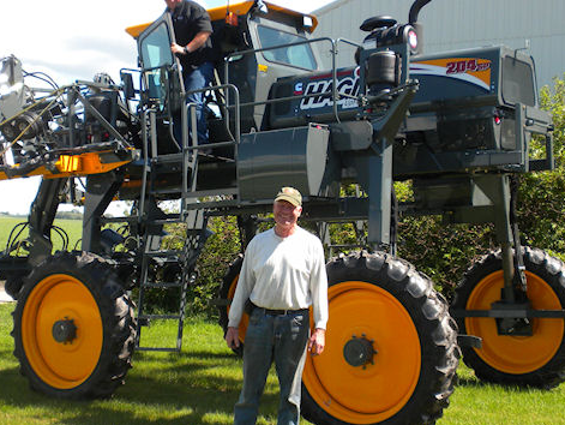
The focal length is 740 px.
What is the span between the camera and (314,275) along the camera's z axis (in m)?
4.93

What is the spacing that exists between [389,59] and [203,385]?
3967 millimetres

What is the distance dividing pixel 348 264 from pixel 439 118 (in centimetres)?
185

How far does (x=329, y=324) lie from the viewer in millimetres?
5646

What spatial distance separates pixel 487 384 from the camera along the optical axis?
7.60 meters

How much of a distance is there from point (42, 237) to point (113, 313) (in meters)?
2.49

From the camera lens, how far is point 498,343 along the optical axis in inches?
306

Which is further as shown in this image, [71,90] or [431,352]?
[71,90]

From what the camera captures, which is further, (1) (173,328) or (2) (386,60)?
(1) (173,328)

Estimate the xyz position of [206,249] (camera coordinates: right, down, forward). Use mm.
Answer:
(-1327, 644, 12971)

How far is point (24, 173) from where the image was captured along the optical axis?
763cm

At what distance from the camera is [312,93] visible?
22.9 ft

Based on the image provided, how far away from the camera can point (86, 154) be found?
7.47m

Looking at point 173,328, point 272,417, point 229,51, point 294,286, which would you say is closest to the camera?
point 294,286

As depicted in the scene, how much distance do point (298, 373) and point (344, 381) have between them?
73 cm

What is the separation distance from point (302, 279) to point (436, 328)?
1.04 metres

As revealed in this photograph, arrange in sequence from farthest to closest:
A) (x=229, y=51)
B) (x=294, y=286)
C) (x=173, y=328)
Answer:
(x=173, y=328) → (x=229, y=51) → (x=294, y=286)

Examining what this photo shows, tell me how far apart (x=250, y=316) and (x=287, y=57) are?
357 centimetres

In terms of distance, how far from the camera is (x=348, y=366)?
5.54 m

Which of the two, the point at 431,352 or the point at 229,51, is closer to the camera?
the point at 431,352

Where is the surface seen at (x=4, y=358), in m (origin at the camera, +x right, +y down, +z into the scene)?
(-3.51, 1.84, 9.34)

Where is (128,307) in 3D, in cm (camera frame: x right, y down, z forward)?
(-141, 87, 676)

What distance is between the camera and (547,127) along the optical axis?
6.79m
